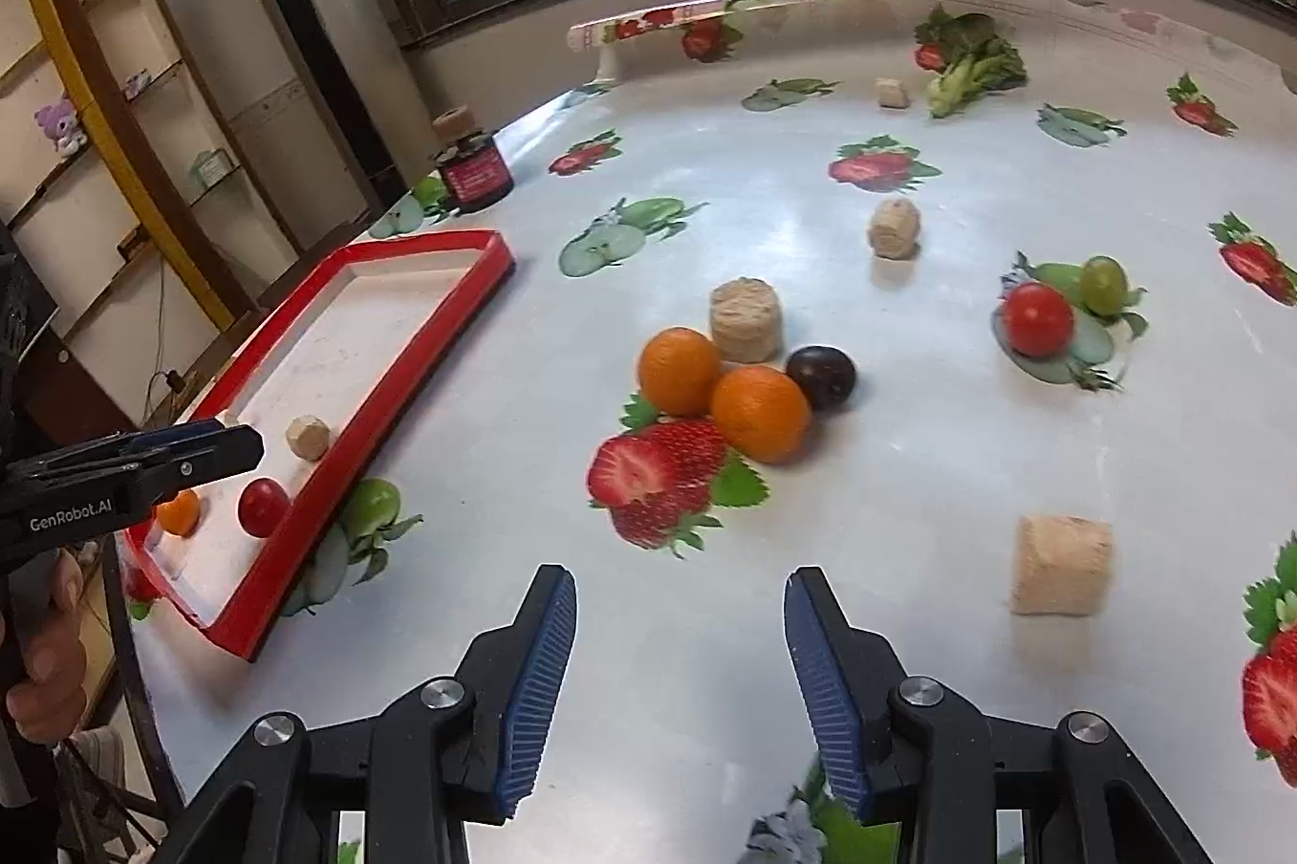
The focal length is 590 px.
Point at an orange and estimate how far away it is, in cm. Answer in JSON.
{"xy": [758, 412], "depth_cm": 20.1}
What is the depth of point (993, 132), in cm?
34.8
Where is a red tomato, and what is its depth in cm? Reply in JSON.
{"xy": [1040, 321], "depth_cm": 20.1}
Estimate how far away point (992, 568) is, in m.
0.169
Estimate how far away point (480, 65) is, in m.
1.661
